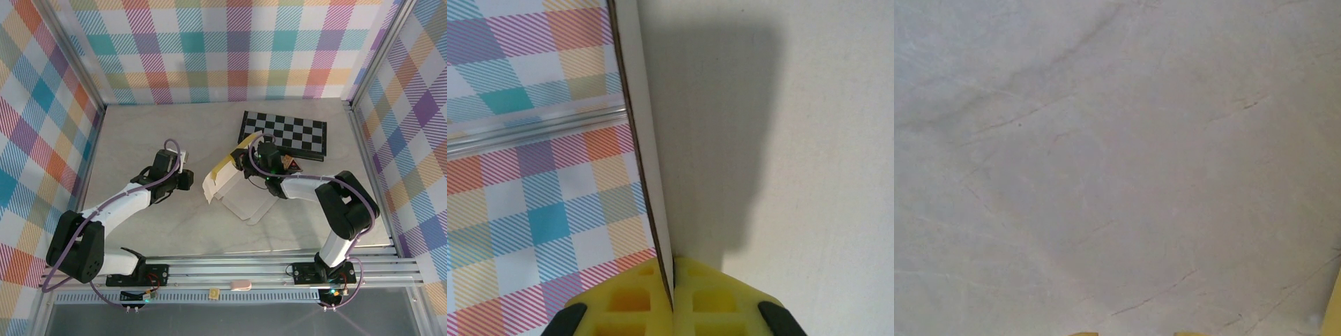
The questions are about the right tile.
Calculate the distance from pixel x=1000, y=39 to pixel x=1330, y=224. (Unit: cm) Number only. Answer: 16.9
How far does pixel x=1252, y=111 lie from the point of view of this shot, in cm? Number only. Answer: 21.2
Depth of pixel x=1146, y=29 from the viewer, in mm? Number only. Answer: 213
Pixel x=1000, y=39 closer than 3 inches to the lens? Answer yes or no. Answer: no
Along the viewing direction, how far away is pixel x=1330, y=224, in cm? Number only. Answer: 20.5
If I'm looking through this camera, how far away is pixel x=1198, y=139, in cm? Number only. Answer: 20.3
